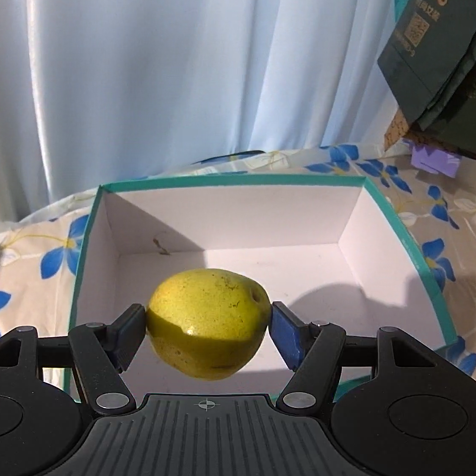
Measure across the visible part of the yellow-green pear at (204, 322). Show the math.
True size ≈ 4.9 cm
Edge pixels: (184, 374), (226, 270)
Size in pixels = sqrt((226 - 184)^2 + (374 - 270)^2) = 112 px
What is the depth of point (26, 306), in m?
0.309
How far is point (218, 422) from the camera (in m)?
0.054
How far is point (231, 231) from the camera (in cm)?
35.1
